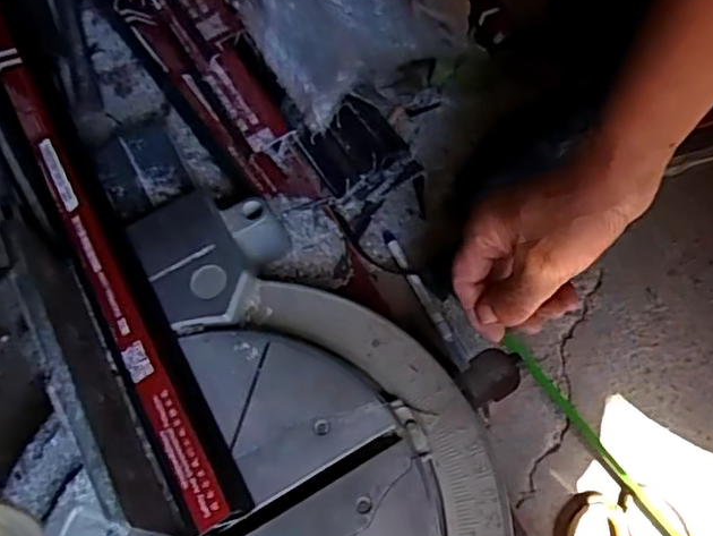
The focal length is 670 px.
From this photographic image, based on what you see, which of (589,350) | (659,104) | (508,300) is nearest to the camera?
(659,104)

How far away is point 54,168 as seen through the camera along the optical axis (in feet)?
1.73

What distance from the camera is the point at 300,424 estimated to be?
435 millimetres

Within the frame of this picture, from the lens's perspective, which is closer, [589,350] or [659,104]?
[659,104]

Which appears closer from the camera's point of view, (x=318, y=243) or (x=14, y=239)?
(x=14, y=239)

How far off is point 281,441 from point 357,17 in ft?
1.14

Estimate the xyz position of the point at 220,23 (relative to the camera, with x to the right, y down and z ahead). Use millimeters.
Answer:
(-123, -225, 650)

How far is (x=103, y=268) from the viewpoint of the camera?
48.5 centimetres

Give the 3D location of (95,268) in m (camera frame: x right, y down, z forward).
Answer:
(-0.178, 0.001, 0.485)

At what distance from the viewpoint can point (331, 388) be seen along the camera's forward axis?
438 mm

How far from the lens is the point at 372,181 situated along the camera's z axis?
63.2 cm

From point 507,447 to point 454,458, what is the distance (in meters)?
0.10

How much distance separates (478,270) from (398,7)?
28.0 centimetres

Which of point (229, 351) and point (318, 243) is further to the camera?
point (318, 243)

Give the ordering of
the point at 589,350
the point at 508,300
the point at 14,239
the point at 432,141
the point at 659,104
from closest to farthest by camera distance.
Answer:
the point at 659,104, the point at 508,300, the point at 14,239, the point at 589,350, the point at 432,141

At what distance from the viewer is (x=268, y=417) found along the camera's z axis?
0.44 metres

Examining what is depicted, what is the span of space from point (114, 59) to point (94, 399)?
41.0 cm

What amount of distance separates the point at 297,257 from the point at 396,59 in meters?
0.18

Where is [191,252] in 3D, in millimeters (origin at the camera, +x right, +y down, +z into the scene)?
(-118, -11, 505)

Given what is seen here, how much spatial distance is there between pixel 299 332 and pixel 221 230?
9.7 centimetres

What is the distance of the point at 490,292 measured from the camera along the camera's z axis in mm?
429

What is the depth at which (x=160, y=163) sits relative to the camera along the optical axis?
57.0cm

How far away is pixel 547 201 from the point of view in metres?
0.37
